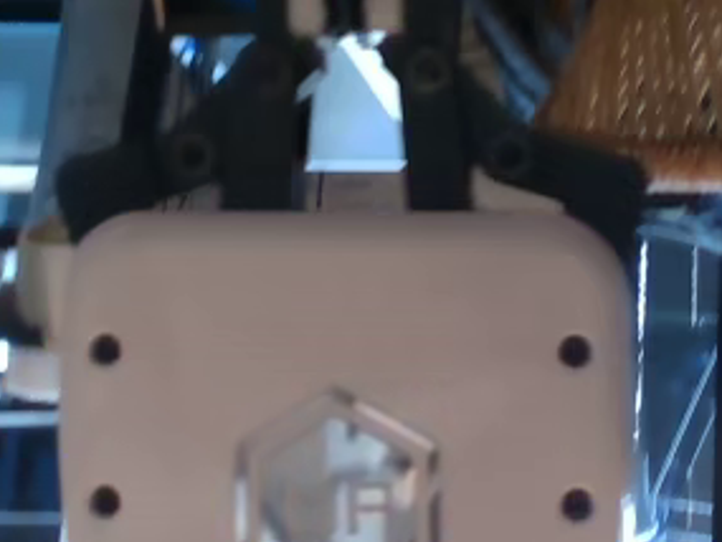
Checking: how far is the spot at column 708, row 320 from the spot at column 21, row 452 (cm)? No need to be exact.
I'd say 117 cm.
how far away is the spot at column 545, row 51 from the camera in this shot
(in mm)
Approximately 2020 mm.
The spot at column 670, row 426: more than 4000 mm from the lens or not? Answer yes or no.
no
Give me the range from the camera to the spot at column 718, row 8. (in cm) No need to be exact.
About 135 cm from the camera.
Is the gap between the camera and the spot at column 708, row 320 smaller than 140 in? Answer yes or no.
yes
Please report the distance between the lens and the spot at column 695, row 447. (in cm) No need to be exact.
Looks like 260 cm.
